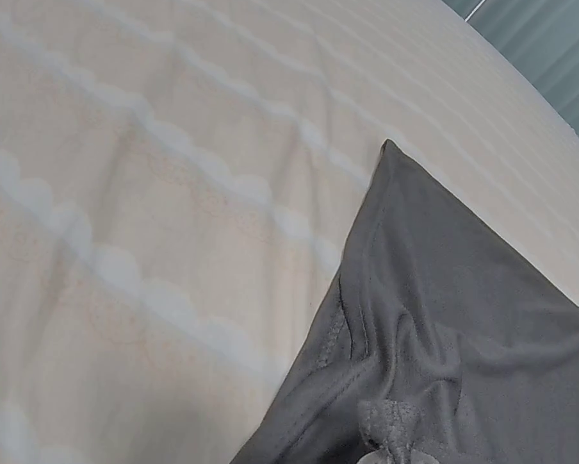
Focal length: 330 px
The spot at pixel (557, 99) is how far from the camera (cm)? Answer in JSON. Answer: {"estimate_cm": 114.4}
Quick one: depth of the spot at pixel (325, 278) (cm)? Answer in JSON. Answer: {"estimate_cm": 18.3}
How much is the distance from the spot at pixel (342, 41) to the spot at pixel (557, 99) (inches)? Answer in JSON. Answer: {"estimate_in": 54.9}
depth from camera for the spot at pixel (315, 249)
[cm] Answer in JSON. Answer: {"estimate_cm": 19.2}
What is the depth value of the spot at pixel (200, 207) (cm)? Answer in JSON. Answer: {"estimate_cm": 18.0}
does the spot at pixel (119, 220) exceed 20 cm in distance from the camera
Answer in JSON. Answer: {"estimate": false}
